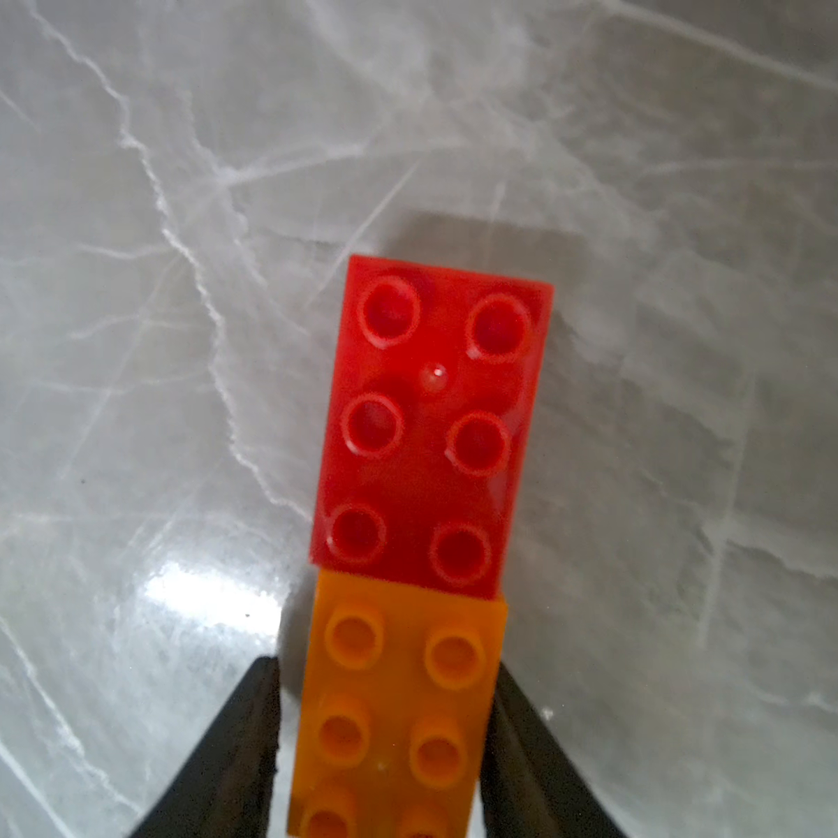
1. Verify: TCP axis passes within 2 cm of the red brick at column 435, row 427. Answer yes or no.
No.
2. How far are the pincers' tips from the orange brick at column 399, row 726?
1.7 cm.
